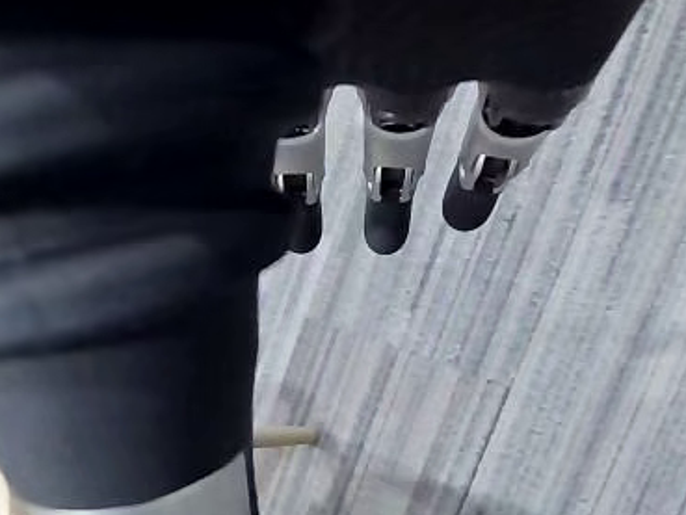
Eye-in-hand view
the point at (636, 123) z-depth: 65.6 centimetres
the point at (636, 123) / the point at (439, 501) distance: 46.4 centimetres
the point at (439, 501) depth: 62.7 centimetres
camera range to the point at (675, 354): 55.4 centimetres
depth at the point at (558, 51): 9.3 centimetres
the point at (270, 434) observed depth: 76.3 centimetres
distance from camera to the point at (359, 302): 78.8 centimetres
